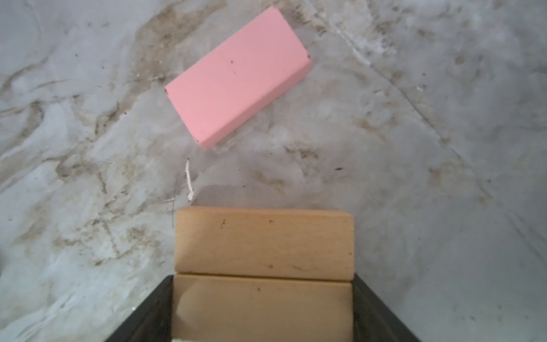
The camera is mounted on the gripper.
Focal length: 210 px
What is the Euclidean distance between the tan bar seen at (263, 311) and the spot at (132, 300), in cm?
~6.9 cm
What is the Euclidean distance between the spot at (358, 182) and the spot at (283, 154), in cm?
~3.7 cm
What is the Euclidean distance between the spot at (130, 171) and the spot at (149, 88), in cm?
~4.1 cm
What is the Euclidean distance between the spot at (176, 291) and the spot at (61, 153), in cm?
~9.2 cm
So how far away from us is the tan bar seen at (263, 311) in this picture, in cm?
~8.4 cm
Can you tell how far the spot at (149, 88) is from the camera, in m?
~0.103 m
